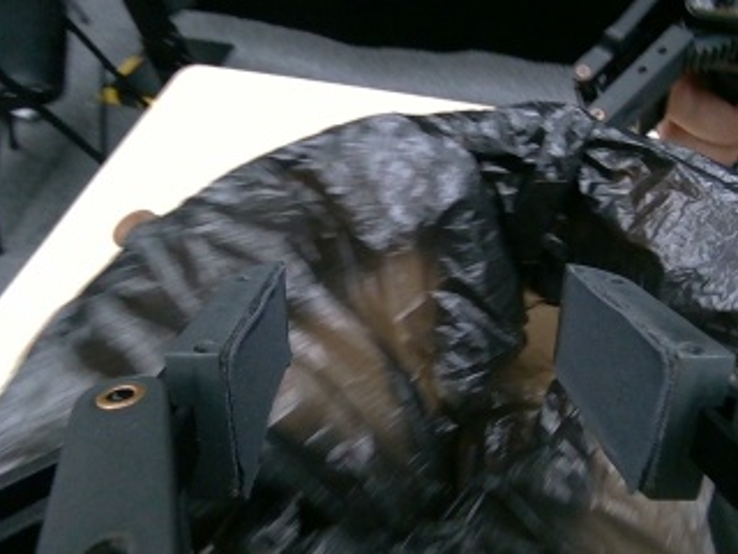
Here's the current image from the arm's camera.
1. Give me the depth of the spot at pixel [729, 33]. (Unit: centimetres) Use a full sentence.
The spot at pixel [729, 33] sits 18.5 cm from the camera.
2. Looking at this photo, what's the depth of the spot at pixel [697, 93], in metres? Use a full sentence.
The spot at pixel [697, 93] has a depth from the camera of 0.219 m.
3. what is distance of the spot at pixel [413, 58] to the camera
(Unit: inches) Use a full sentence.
Relative to the camera, the spot at pixel [413, 58] sits at a depth of 58.7 in.
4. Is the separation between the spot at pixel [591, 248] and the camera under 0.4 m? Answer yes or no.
Yes.
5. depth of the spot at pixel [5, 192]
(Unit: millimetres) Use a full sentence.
The spot at pixel [5, 192] appears at a camera distance of 1491 mm.
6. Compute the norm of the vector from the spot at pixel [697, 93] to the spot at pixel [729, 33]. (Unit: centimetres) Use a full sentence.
distance from the spot at pixel [697, 93] to the spot at pixel [729, 33] is roughly 3.7 cm
